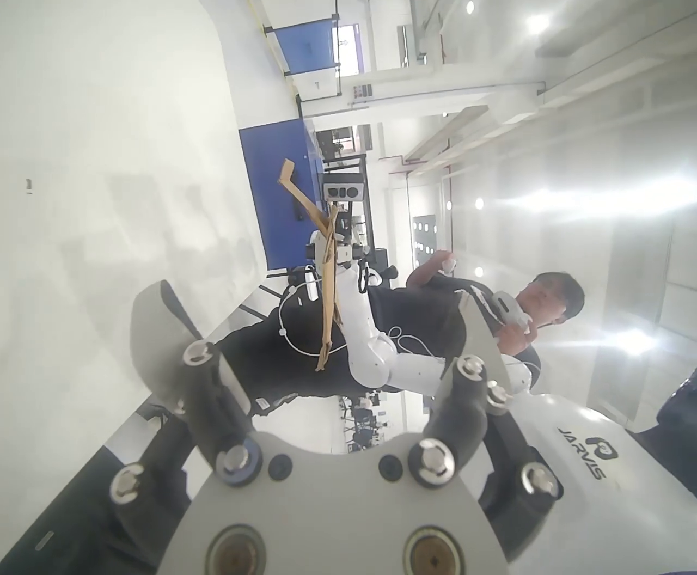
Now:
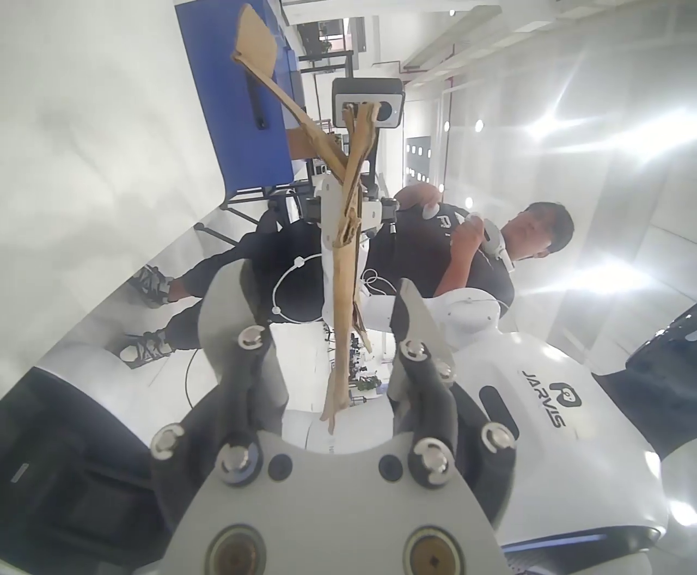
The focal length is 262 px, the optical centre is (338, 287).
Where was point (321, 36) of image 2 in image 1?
[334, 139]
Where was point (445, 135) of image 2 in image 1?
[449, 213]
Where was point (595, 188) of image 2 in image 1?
[604, 252]
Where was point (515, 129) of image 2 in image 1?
[514, 203]
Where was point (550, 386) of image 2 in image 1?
[586, 441]
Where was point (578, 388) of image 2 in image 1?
[613, 441]
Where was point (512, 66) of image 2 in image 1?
[503, 152]
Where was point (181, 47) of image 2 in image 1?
[241, 162]
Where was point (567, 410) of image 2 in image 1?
[605, 463]
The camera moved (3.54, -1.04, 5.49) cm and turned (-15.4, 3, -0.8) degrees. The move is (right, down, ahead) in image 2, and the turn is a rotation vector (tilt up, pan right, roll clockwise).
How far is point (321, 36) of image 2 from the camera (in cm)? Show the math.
In image 1: (334, 139)
Lens distortion: too large to triangulate
Depth ≈ 548.6 cm
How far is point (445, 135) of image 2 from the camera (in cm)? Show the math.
In image 1: (449, 213)
Lens distortion: small
Without the rotation = (449, 213) rotated by (15.4, -3, 0.8) degrees = (447, 133)
Parallax in x = 447 − 445 = 2 px, too small to triangulate
Depth ≈ 670.5 cm
